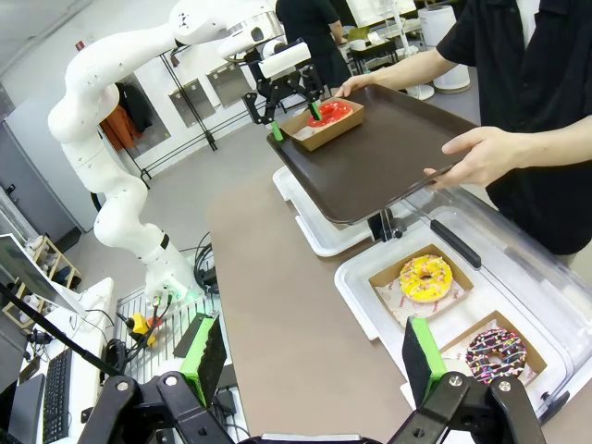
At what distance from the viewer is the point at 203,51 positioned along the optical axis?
3454mm

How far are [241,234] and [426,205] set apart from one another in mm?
494

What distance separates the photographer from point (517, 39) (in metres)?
0.382

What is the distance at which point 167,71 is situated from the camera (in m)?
3.486

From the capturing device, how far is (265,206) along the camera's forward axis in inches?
38.25

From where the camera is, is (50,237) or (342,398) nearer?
(342,398)

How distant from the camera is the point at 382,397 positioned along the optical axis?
46.0 cm

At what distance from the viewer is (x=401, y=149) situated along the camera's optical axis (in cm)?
52.4

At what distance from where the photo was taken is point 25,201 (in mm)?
3178

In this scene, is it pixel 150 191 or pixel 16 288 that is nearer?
pixel 16 288

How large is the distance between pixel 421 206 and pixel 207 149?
3.655m

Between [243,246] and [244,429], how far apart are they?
0.458 metres

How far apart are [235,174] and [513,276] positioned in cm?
281.6

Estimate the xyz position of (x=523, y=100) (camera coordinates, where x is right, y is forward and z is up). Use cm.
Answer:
(36.2, 42.3, 20.8)

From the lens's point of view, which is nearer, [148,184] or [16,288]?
[16,288]

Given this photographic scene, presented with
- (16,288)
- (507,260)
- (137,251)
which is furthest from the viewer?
(16,288)

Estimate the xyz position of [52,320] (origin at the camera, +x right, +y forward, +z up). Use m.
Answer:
(-1.039, 1.126, -0.383)

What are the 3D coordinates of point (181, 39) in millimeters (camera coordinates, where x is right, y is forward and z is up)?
(-195, 484, 324)

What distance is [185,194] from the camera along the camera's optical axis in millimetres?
3196

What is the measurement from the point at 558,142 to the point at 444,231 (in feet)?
0.702

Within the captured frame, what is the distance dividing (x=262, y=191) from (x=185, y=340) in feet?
1.663

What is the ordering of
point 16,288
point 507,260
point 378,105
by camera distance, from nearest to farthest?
point 507,260
point 378,105
point 16,288

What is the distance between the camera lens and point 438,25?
2590 millimetres
